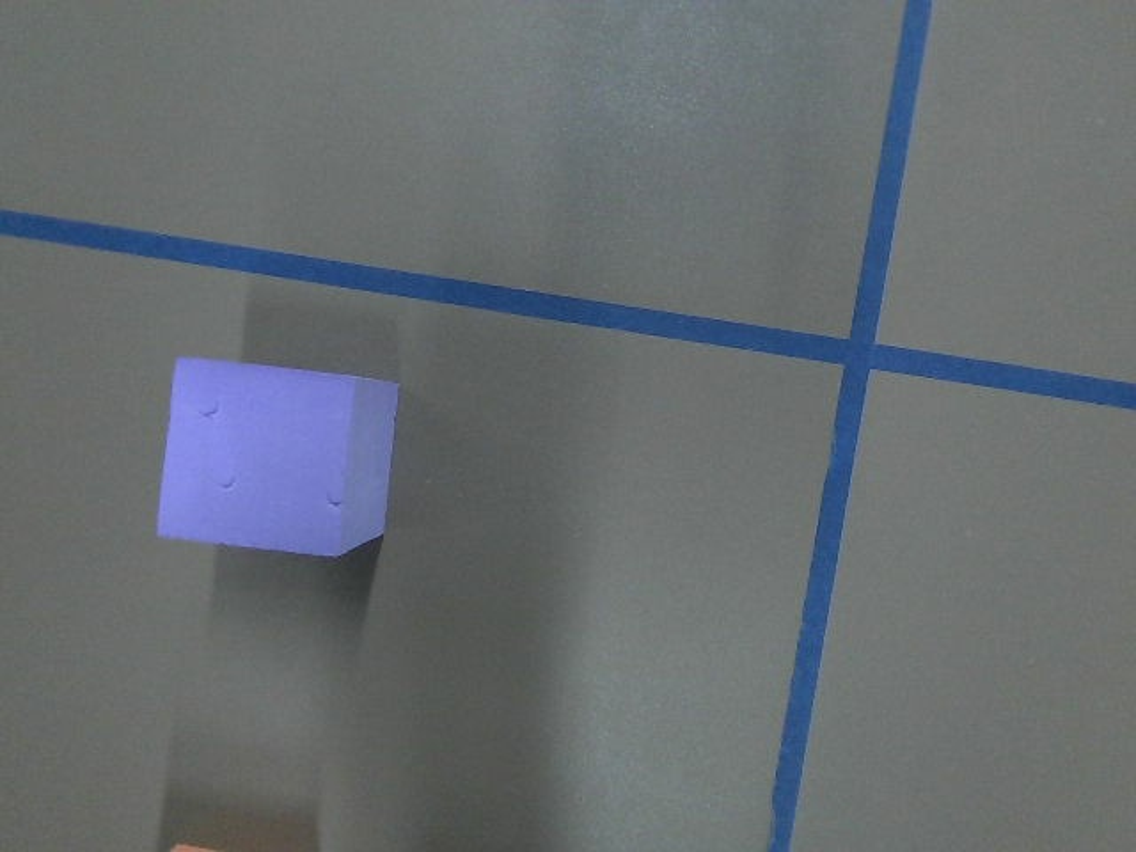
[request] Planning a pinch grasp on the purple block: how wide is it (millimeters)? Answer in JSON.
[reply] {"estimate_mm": 80}
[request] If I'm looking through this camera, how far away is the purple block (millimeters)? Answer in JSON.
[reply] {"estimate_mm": 272}
